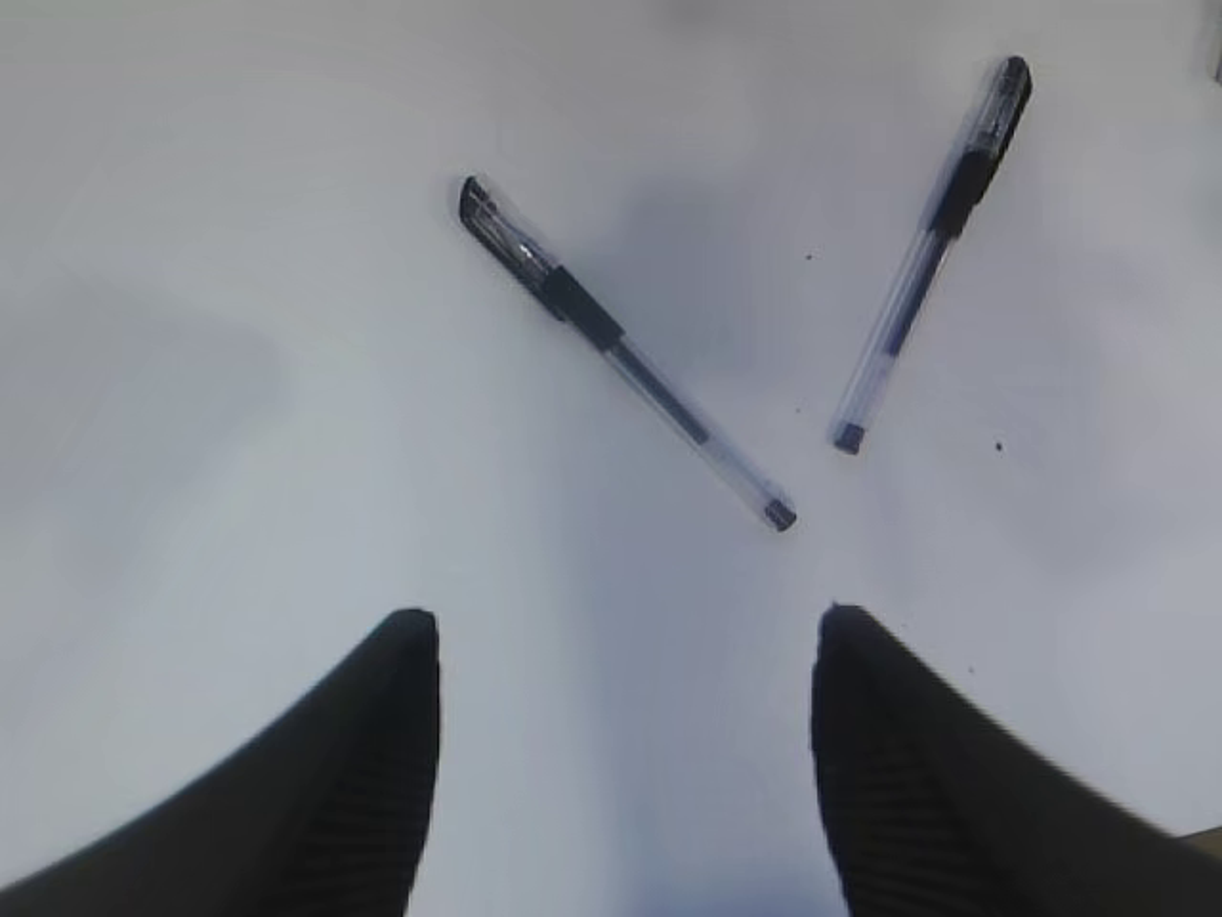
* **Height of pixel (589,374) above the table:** 0.0 cm
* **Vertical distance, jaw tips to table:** 18.2 cm
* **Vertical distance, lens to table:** 30.1 cm
